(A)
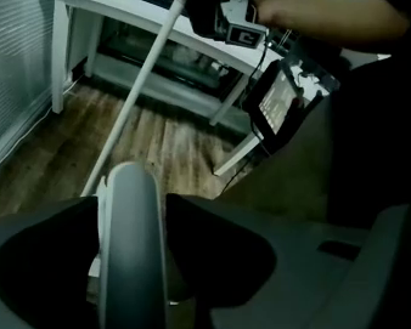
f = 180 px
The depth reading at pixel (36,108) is 69.1 centimetres.
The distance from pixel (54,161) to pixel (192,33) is 87.9 centimetres.
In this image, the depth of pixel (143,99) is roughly 130.0 centimetres.
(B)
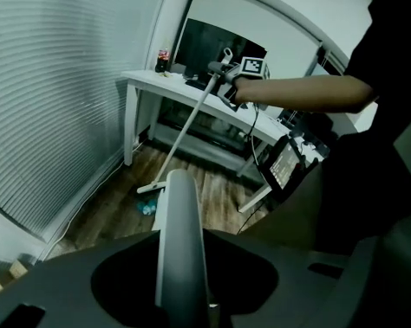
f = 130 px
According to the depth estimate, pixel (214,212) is 106.5 centimetres from the camera.
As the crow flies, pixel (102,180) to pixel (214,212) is 94.7 centimetres.
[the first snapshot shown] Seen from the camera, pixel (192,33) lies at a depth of 56.8 centimetres.
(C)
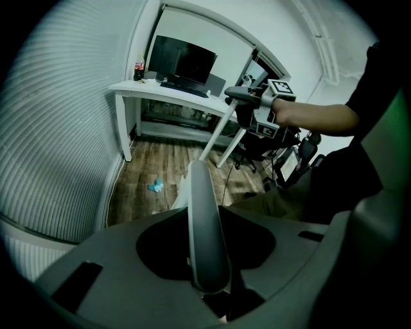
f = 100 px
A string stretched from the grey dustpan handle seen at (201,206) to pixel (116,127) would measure 106.6 centimetres.
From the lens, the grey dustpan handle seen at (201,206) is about 9.4 centimetres away.
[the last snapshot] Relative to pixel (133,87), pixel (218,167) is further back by 89.9 centimetres.
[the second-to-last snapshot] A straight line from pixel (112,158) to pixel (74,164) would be 39.8 centimetres long.
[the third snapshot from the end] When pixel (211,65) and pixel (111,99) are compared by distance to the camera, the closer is pixel (111,99).
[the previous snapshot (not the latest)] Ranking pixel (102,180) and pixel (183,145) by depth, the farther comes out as pixel (183,145).
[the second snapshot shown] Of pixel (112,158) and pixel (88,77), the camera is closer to pixel (88,77).
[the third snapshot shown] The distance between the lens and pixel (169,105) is 216.5 centimetres.
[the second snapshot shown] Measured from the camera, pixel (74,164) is 50.4 centimetres away.
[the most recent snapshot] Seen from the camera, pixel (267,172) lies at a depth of 183.2 centimetres.
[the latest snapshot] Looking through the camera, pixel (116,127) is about 68.2 centimetres away.
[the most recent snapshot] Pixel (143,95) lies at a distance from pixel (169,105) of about 198.4 centimetres.
